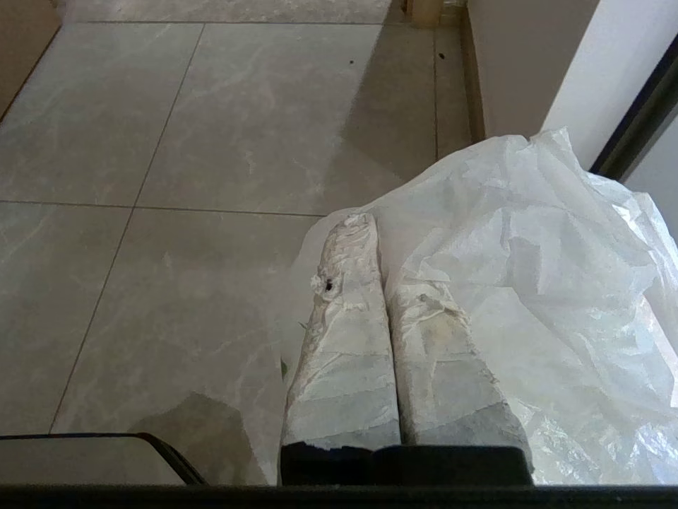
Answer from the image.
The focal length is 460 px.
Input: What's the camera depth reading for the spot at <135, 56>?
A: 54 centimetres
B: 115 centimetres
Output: B
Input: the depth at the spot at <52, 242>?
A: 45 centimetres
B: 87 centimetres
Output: B
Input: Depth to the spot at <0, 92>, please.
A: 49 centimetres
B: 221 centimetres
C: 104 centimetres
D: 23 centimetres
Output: C
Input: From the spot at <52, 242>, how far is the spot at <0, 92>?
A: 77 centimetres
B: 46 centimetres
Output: B
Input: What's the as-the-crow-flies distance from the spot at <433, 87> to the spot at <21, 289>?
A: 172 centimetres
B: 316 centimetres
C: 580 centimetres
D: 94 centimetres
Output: D
